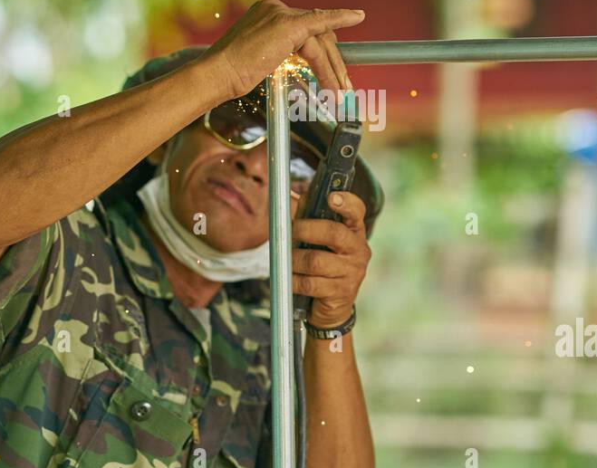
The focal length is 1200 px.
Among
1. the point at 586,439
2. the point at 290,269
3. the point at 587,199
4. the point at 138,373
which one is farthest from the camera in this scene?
the point at 587,199

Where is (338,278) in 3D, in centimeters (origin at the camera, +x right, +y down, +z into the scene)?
(5, 6, 159)

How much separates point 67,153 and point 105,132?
0.05 m

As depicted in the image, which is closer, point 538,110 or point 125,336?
point 125,336

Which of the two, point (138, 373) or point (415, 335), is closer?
point (138, 373)

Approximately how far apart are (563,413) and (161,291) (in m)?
5.40

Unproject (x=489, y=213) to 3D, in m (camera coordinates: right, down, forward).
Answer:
(1.31, -0.14, 8.18)

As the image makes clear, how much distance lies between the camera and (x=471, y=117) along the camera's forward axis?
349 inches

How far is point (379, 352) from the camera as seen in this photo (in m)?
7.41

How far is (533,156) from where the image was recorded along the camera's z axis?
27.9 feet

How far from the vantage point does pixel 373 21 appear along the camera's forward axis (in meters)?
9.13

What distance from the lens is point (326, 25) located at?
55.2 inches

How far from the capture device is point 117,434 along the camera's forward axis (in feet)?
5.69

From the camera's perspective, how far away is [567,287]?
26.2 ft

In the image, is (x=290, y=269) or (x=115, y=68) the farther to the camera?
(x=115, y=68)

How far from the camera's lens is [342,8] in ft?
4.81

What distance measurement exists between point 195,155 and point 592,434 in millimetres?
5316

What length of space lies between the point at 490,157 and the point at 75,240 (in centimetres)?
715

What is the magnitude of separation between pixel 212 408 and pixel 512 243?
6.73 m

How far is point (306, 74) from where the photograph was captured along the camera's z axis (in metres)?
1.46

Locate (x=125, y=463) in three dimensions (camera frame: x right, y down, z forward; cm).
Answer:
(-25, 33, 174)

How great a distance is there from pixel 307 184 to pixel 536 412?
5654 millimetres

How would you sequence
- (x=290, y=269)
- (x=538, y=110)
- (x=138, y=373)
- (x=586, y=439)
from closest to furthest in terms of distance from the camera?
(x=290, y=269) → (x=138, y=373) → (x=586, y=439) → (x=538, y=110)
